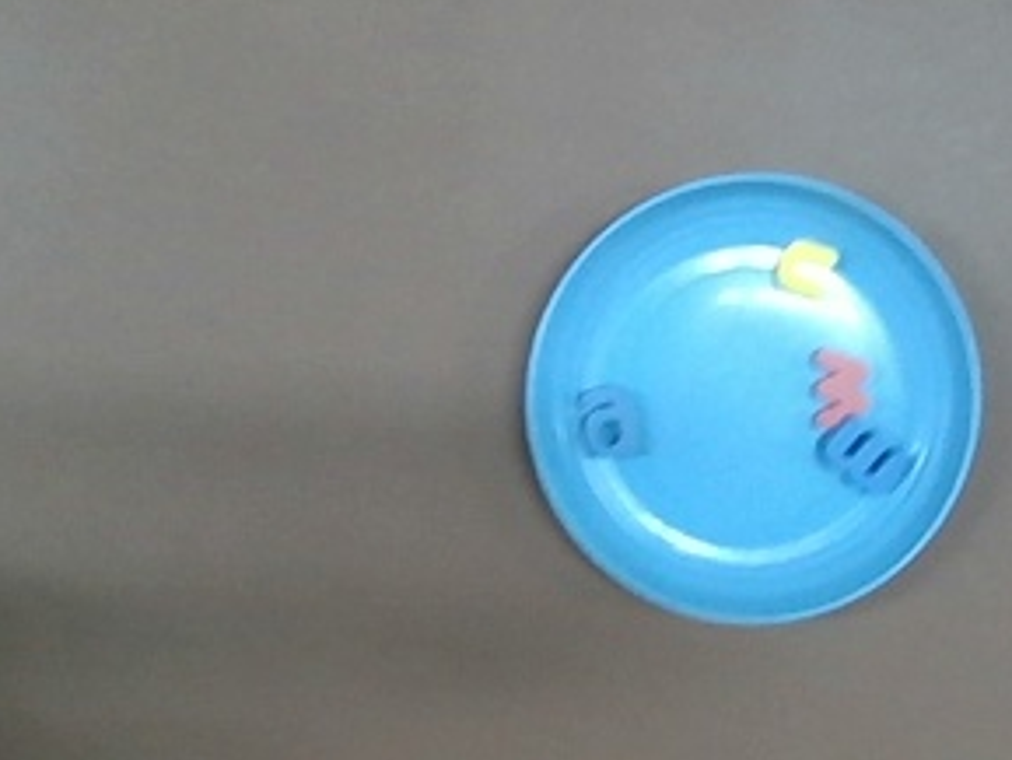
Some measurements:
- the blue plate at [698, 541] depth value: 62.1 centimeters
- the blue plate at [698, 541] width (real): 20.1 centimeters
